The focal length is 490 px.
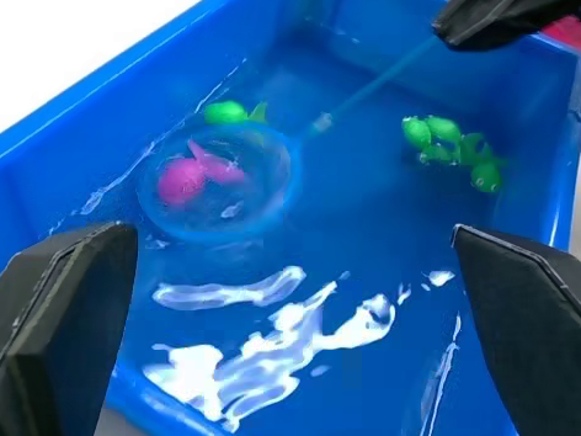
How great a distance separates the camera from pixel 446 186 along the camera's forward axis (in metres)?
0.262

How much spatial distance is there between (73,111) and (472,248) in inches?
5.25

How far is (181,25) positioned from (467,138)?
17.1cm

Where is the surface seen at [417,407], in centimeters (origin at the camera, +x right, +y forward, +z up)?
(4.8, 18.4, -7.1)

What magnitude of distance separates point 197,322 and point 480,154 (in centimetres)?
18.5

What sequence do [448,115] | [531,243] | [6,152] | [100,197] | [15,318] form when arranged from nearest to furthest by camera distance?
[15,318] < [531,243] < [6,152] < [100,197] < [448,115]

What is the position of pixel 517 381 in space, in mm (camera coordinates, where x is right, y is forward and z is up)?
(37, 79, -27)

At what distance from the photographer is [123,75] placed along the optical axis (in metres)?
0.177

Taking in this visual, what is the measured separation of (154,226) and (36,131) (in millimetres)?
63

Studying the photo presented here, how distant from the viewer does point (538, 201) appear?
0.686ft

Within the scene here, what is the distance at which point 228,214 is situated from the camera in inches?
8.26

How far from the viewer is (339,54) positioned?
31.4 centimetres

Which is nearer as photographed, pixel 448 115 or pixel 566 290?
pixel 566 290

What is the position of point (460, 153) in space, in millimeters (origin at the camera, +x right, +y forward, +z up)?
(95, 272, 37)

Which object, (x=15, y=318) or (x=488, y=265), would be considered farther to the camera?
(x=488, y=265)

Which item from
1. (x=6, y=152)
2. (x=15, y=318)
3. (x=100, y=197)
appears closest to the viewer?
(x=15, y=318)

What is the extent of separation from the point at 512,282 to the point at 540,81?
0.240 meters

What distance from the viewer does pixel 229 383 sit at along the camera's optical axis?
0.175 m

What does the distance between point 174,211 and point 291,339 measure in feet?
0.236

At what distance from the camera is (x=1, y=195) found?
0.148 metres

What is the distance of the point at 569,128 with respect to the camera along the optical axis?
235mm

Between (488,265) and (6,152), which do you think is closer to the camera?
(488,265)

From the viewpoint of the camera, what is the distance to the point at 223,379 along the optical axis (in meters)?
0.175
